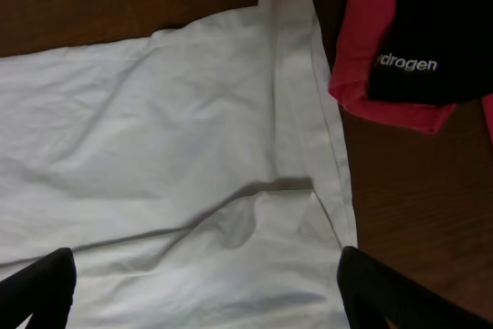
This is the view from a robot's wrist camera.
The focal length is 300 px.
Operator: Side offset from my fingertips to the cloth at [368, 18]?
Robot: right 130 mm
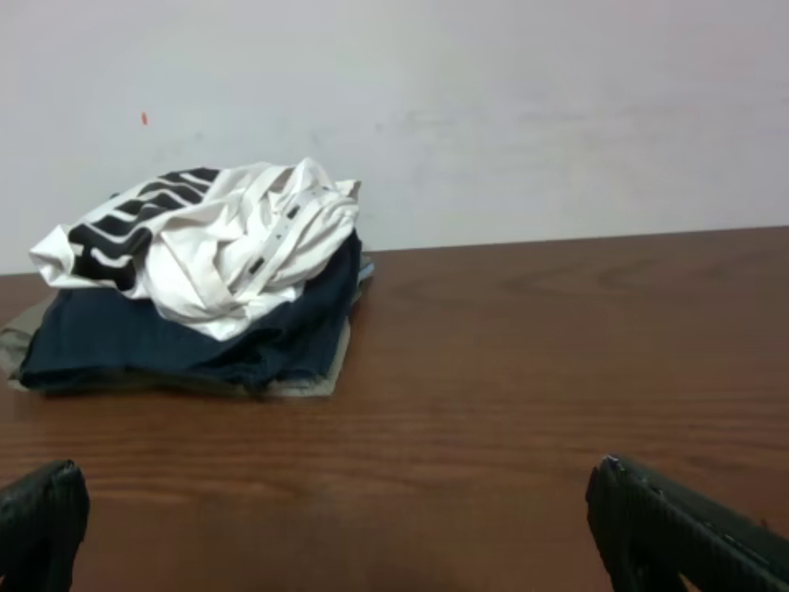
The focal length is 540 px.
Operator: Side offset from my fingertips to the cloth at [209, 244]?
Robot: left 92 mm
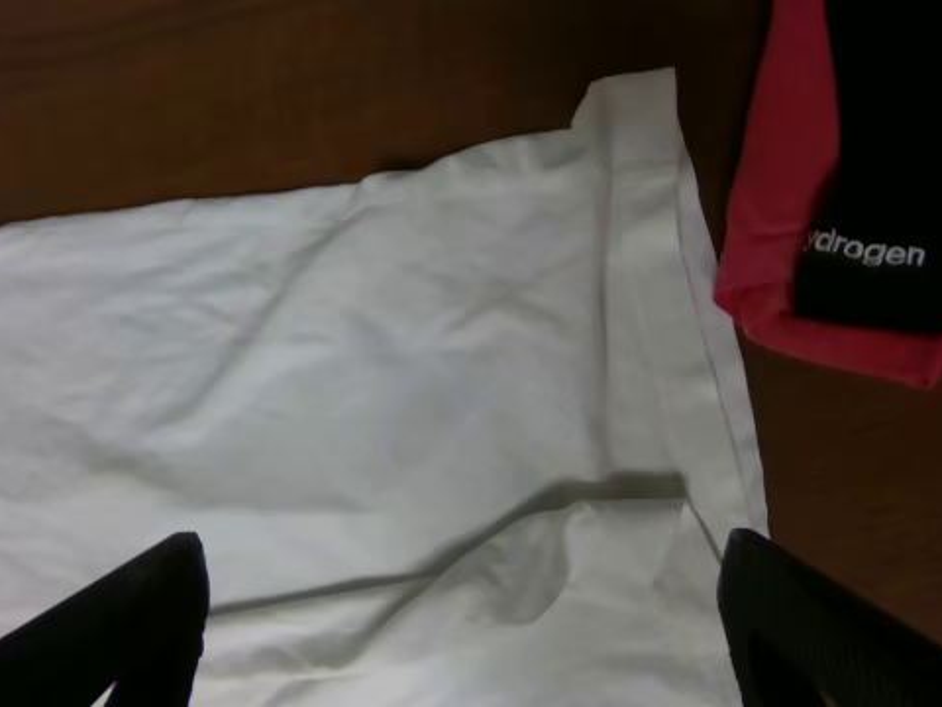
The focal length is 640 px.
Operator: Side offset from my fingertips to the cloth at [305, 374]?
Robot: left 75 mm
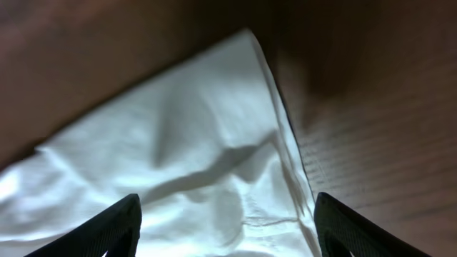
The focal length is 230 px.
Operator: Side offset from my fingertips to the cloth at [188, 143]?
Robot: left 21 mm
